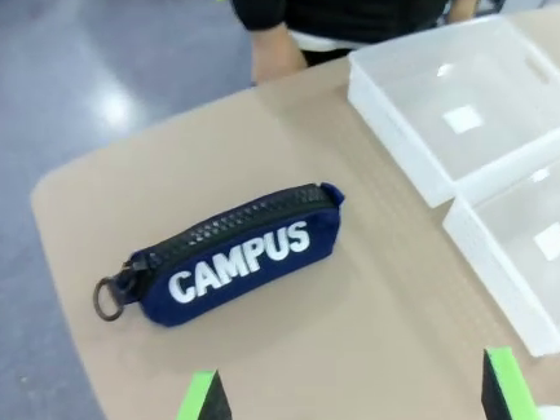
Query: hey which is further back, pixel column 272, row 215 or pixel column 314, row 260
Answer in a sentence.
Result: Comparing pixel column 314, row 260 and pixel column 272, row 215, the more distant object is pixel column 314, row 260.
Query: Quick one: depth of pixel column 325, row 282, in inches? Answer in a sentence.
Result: The camera is separated from pixel column 325, row 282 by 19.3 inches.
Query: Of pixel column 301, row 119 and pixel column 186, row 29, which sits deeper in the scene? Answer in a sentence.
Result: Depth comparison of pixel column 301, row 119 and pixel column 186, row 29: the farther is pixel column 186, row 29.
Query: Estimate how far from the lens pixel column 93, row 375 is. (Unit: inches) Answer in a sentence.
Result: The camera sees pixel column 93, row 375 at a depth of 16.7 inches.
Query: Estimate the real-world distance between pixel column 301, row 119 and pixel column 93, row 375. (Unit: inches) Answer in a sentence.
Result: A string stretched from pixel column 301, row 119 to pixel column 93, row 375 would measure 15.4 inches.
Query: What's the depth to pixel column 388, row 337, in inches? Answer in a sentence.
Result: From where the picture was taken, pixel column 388, row 337 is about 18.3 inches away.
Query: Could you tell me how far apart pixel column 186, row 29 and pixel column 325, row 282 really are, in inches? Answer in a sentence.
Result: The distance separating pixel column 186, row 29 and pixel column 325, row 282 is roughly 71.3 inches.
